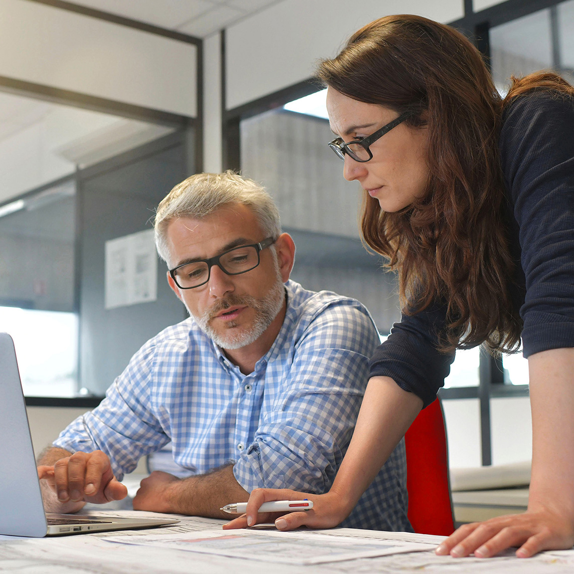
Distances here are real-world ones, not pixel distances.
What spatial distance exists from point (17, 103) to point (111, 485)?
8.75 ft

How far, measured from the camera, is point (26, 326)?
3.47 m

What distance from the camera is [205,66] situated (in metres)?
4.20

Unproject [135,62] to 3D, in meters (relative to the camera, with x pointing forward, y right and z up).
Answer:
(3.93, -0.81, 1.20)

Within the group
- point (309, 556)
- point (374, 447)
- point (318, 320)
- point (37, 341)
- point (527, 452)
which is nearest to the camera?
point (309, 556)

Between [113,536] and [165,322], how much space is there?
116 inches

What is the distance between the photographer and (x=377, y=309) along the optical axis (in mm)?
3422

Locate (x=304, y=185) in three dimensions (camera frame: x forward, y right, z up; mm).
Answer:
(3848, 92, 534)

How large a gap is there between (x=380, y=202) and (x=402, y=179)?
69 mm

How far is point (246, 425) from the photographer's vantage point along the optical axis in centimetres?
156

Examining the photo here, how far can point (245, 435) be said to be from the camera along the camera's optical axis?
1555 mm

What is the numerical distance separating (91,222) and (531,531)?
3332mm

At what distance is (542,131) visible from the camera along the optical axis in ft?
3.36

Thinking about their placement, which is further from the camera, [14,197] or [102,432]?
[14,197]

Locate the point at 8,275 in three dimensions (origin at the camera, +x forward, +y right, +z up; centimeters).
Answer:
(346, -131, 5)

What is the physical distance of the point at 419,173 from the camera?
47.3 inches

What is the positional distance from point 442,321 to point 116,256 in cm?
282

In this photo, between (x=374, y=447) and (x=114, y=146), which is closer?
(x=374, y=447)

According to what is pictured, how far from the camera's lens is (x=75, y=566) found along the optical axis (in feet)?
2.34

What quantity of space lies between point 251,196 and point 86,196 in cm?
229

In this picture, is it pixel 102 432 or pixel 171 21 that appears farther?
pixel 171 21

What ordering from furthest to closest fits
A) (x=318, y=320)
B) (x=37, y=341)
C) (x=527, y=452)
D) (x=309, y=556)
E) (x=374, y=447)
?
(x=37, y=341) > (x=527, y=452) > (x=318, y=320) > (x=374, y=447) > (x=309, y=556)

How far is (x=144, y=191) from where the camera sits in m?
3.99
